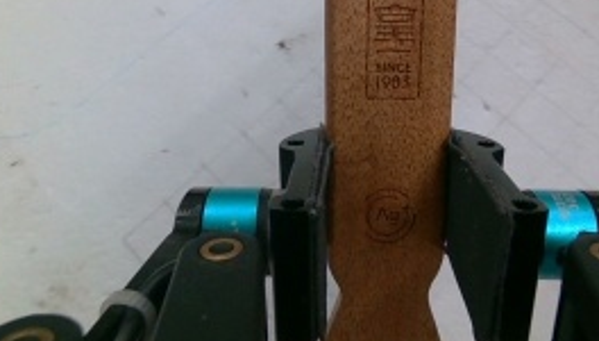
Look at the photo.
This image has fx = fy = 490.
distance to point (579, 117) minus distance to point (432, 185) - 10 cm
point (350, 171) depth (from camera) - 9 cm
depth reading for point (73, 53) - 21 cm
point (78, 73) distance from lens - 21 cm
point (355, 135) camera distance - 9 cm
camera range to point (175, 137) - 20 cm
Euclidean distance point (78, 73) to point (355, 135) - 17 cm
